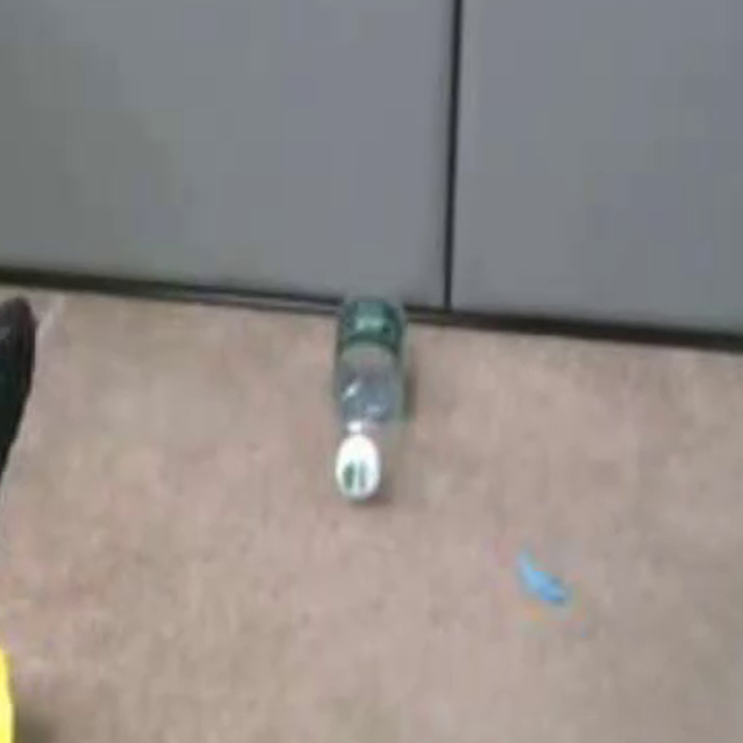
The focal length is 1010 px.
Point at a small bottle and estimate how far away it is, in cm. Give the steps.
Location: (373, 377)
Endpoints: (370, 299), (370, 497)
Apparent size = 497 - 299 = 198 px
True size: about 15.0 cm
Depth = focal length * true size / apparent size = 1010 * 15.0 / 198 = 76.5 cm
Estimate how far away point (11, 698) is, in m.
0.618
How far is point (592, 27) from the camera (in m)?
0.825
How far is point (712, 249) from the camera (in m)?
0.888
